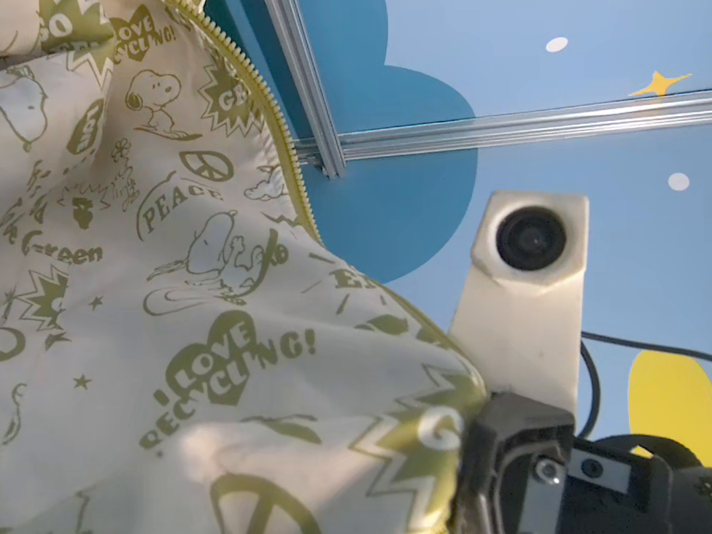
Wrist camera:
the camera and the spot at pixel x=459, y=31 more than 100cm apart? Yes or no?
No.
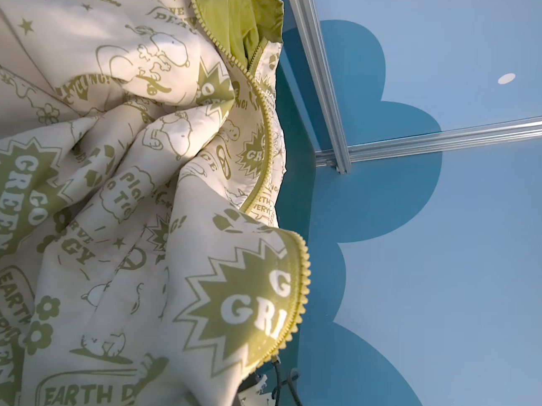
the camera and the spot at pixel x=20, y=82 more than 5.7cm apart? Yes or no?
Yes.
